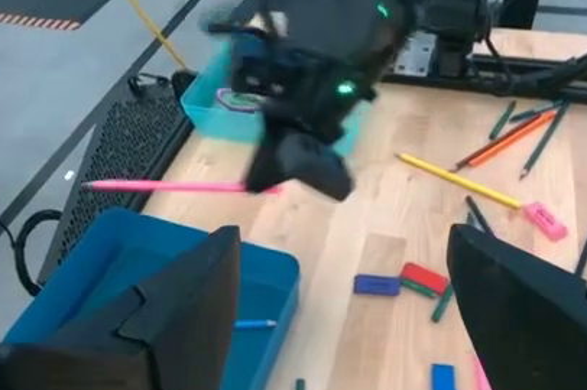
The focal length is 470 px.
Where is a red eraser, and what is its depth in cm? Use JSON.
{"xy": [540, 215], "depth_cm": 55.9}
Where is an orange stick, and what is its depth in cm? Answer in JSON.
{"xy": [547, 117], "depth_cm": 66.7}
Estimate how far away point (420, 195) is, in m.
0.601
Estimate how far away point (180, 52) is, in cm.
251.7
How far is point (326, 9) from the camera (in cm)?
27.8
